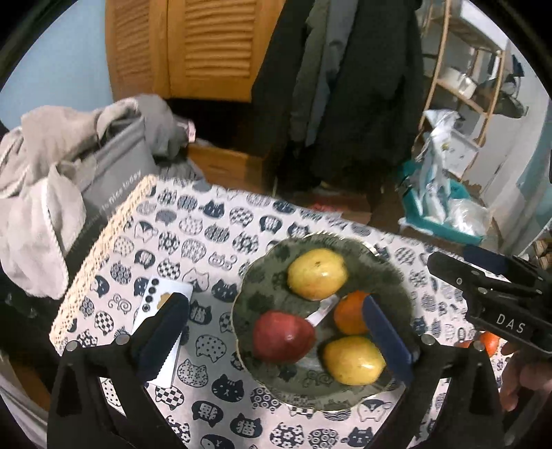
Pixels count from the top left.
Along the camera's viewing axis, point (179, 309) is 3.7 in out.
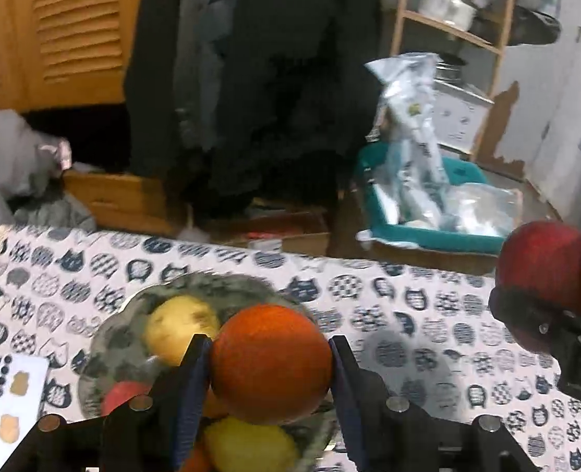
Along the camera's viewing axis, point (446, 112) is 27.1 in out.
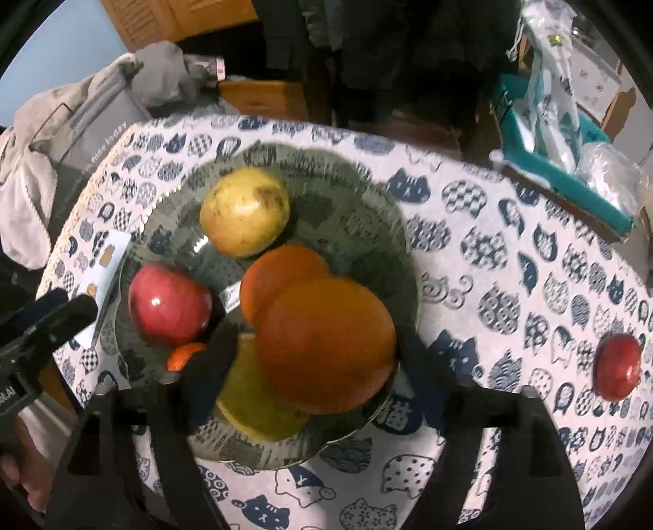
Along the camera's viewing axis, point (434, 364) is 3.1 in out.
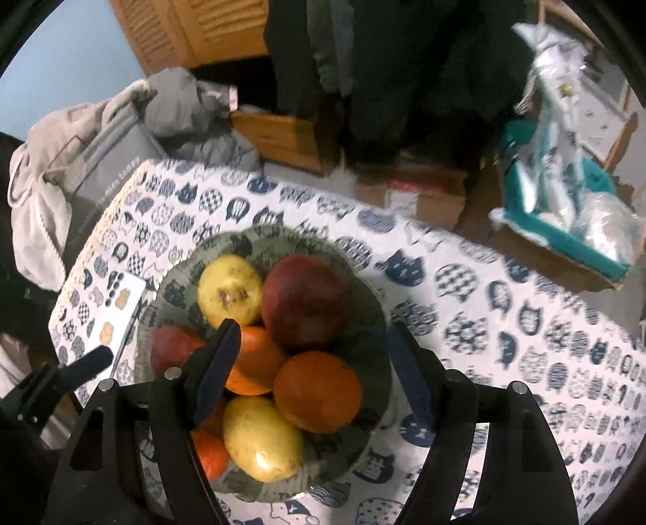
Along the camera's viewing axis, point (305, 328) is 6.8 in out.
